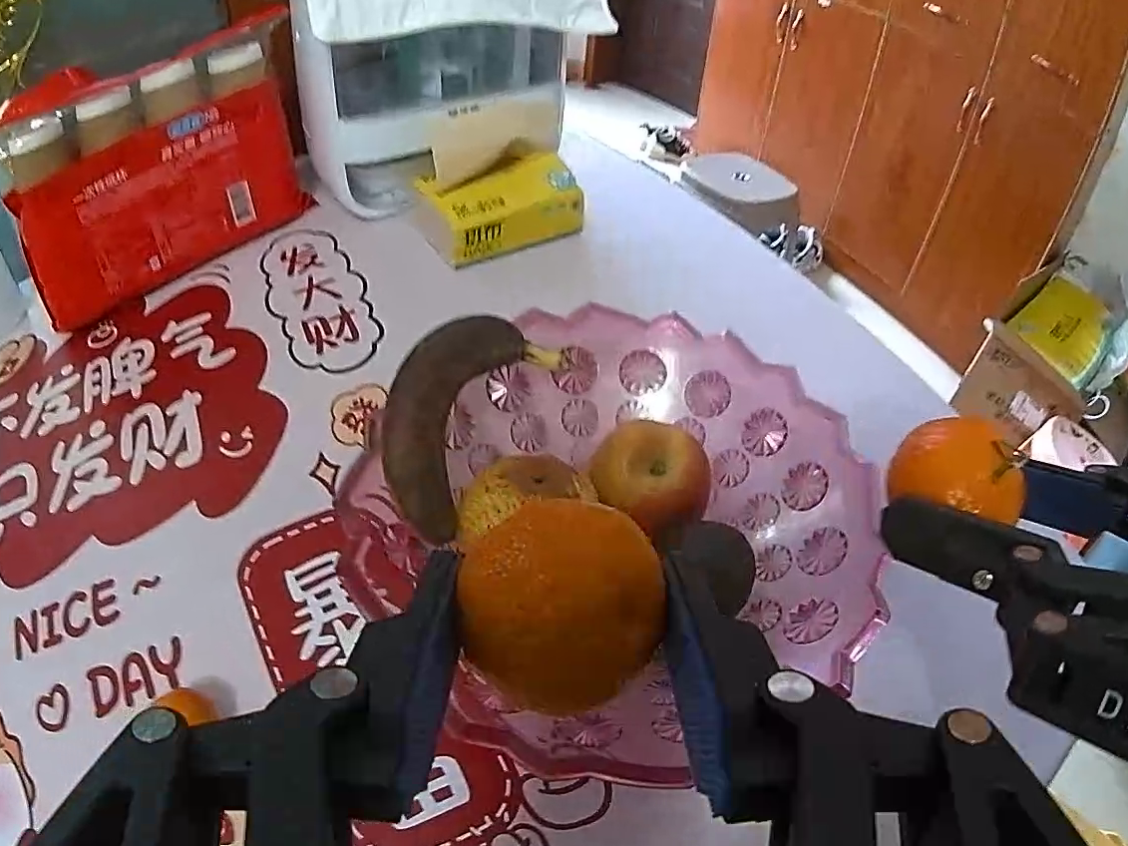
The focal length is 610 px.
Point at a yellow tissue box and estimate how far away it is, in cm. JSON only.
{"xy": [525, 205], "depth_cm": 50.9}
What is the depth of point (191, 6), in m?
0.468
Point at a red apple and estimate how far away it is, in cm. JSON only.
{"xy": [646, 470], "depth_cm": 31.7}
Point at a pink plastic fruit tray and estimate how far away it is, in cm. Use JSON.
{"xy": [791, 479], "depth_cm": 33.4}
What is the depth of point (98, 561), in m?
0.308
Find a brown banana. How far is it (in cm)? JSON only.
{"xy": [464, 348], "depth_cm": 31.9}
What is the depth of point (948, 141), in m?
1.322
